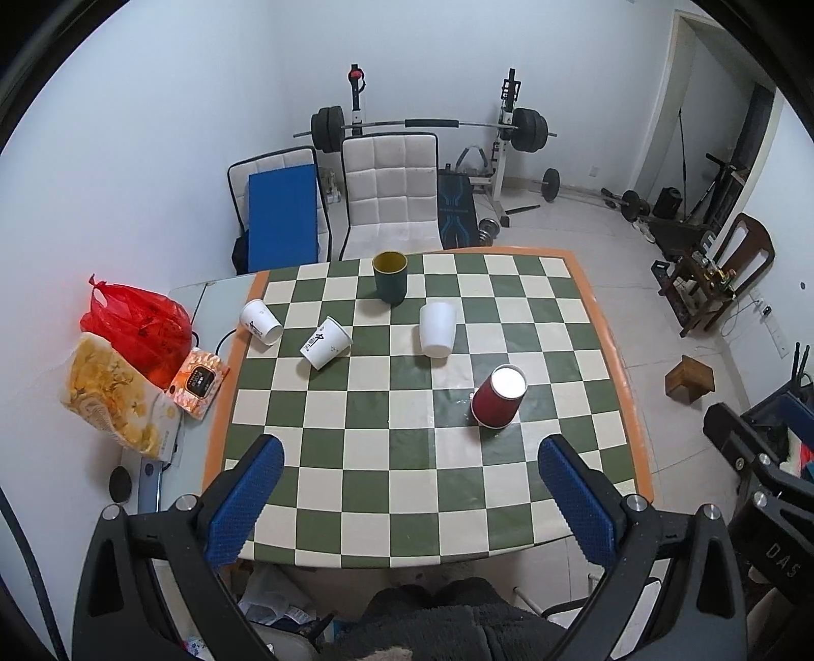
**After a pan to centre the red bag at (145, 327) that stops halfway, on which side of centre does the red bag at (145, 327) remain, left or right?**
left

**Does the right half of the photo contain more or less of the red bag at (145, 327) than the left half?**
less

